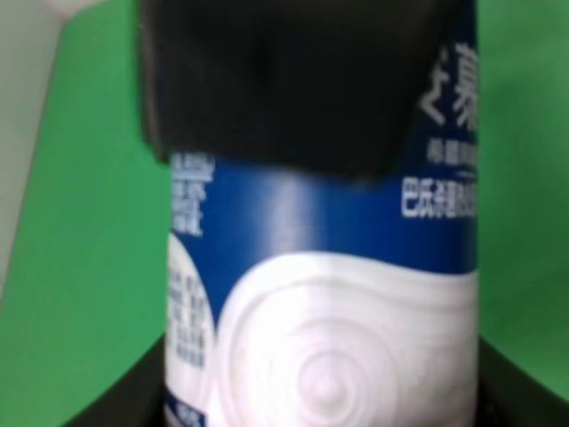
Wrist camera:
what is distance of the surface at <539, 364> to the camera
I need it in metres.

Somewhere near 0.239 m.

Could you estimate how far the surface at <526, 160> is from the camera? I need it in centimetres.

Roughly 27.5 cm from the viewpoint.

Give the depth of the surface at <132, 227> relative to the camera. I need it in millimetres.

I'd estimate 404 mm.

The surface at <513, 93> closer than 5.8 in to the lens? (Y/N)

N

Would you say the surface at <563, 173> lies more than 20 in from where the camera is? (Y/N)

N

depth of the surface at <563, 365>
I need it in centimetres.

23.4 cm, roughly.

